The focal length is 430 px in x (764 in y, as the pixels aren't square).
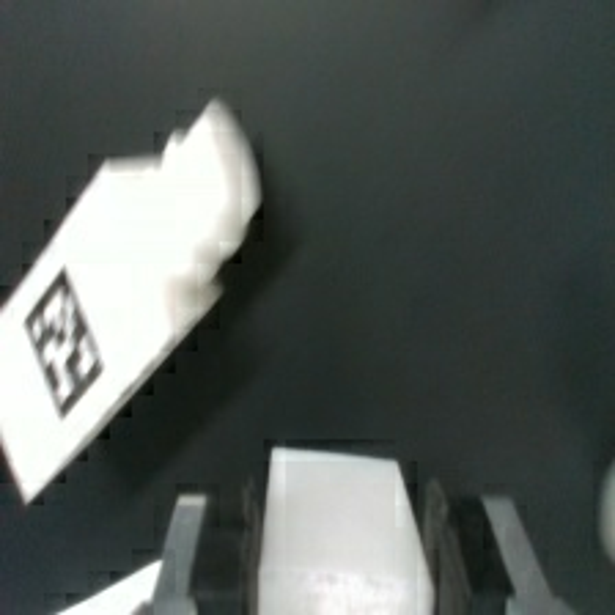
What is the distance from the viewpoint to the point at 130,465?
0.16 meters

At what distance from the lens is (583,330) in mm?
116

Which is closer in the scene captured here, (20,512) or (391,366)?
(391,366)

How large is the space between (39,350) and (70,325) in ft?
0.04

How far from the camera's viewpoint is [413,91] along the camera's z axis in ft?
0.40

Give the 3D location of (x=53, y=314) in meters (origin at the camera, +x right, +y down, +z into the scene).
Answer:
(-0.073, 0.002, 0.123)

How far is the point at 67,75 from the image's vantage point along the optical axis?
148 millimetres

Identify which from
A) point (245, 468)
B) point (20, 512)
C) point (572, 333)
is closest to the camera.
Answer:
point (572, 333)

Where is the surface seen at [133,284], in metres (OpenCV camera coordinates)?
(-0.048, -0.003, 0.116)

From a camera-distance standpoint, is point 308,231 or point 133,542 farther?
point 133,542

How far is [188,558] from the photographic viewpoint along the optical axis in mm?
78

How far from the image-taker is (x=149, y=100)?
14.1 cm

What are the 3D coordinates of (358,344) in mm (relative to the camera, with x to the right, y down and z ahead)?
(14, 7, 132)

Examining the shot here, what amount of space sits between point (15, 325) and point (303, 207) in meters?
0.09

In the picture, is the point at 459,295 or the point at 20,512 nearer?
the point at 459,295

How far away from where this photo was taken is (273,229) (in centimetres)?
13.5

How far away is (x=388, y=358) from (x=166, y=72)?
8.7 cm

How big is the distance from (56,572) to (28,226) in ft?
0.26

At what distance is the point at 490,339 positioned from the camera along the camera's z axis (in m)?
0.12

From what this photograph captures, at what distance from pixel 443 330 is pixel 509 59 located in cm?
4.4

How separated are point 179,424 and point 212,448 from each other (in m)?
0.01

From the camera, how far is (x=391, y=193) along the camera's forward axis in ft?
0.41

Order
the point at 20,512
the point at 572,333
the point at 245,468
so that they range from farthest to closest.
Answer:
the point at 20,512
the point at 245,468
the point at 572,333
